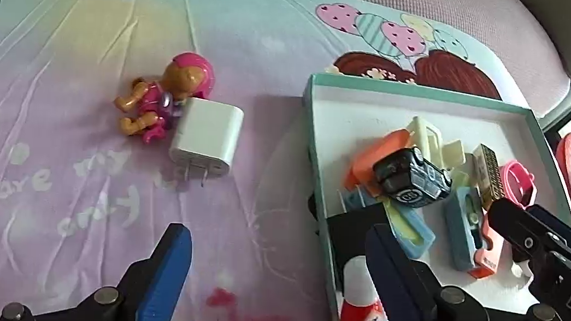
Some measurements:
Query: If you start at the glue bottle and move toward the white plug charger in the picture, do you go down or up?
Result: Up.
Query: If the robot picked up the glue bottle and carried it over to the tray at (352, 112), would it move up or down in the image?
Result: Up.
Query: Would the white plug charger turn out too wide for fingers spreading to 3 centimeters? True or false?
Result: True.
